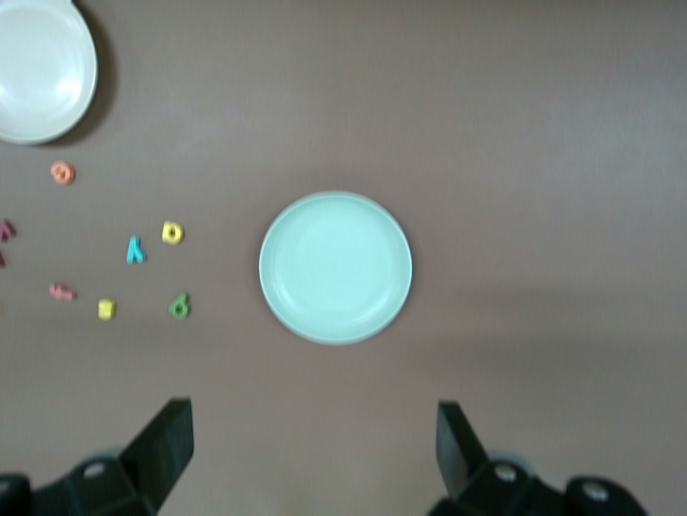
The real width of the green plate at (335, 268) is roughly 20 cm.
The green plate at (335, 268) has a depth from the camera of 56 cm.
